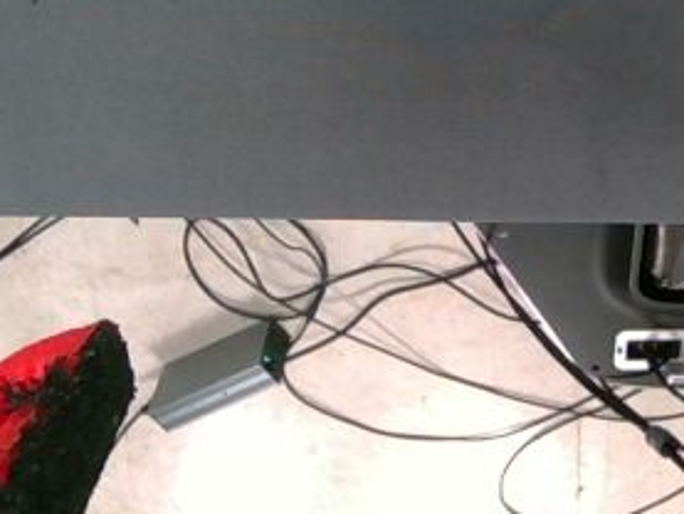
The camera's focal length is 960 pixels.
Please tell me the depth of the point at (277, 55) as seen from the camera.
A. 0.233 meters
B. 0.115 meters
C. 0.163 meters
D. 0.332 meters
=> A
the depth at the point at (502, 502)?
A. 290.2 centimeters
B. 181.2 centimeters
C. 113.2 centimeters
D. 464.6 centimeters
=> B
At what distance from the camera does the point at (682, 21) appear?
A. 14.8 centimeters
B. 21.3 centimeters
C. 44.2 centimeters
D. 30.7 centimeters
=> B
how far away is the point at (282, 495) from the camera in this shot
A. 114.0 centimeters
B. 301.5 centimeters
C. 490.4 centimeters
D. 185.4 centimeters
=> D
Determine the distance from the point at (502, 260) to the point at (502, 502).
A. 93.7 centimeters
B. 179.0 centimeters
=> A
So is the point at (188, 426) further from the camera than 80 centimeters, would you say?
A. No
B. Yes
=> B
